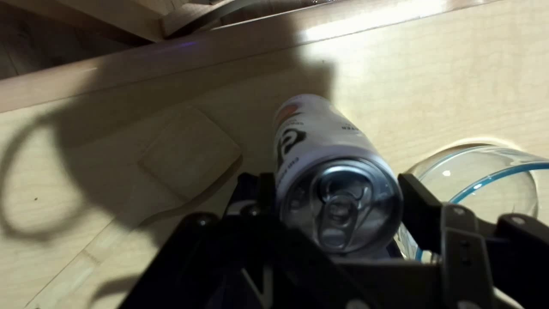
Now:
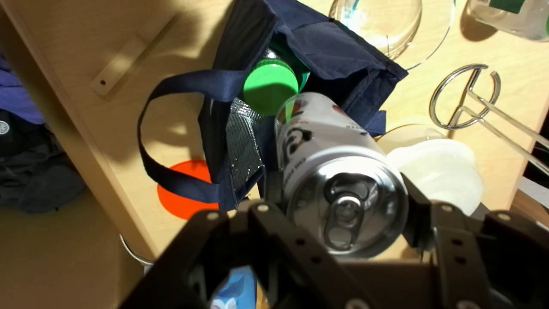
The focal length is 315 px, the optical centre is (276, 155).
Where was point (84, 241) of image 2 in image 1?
out of view
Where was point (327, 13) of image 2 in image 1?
hidden
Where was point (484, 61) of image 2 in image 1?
out of view
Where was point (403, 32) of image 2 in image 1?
hidden
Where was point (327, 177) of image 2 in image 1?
moved
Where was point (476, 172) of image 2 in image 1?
out of view
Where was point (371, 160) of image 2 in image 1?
moved
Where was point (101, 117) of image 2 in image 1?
out of view
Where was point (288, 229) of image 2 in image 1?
on the gripper
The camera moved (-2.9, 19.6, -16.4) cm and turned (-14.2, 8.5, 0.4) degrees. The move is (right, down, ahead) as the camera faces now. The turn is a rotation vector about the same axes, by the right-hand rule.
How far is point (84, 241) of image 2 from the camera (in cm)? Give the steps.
In image 1: out of view, so can't triangulate
Estimated depth ≈ 81.2 cm
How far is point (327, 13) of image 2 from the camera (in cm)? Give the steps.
In image 1: hidden, so can't triangulate
Estimated depth ≈ 48.3 cm
